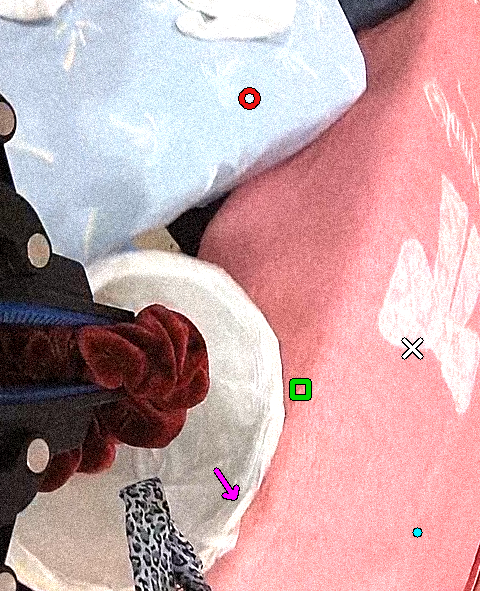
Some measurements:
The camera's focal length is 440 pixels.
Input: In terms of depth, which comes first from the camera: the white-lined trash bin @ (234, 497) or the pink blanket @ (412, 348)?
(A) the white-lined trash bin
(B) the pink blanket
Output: (A)
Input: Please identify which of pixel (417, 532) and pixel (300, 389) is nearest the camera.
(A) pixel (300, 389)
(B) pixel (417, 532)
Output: (A)
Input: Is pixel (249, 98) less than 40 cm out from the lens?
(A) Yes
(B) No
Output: (A)
